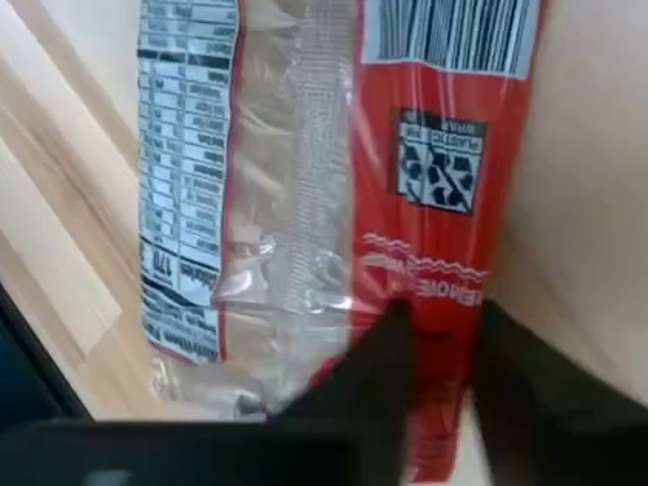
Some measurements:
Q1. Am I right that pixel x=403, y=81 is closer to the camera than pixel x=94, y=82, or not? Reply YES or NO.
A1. YES.

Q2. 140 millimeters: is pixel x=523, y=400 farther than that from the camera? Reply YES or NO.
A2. NO.

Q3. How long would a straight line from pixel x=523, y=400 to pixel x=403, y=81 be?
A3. Approximately 62 millimeters.

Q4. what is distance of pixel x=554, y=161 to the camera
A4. Approximately 85 millimeters.

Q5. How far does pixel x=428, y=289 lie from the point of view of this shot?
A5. Approximately 94 millimeters.

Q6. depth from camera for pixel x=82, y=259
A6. Approximately 188 millimeters.

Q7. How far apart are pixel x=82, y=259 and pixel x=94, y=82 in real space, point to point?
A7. Approximately 63 millimeters.

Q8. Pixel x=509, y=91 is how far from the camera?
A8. Approximately 87 millimeters.

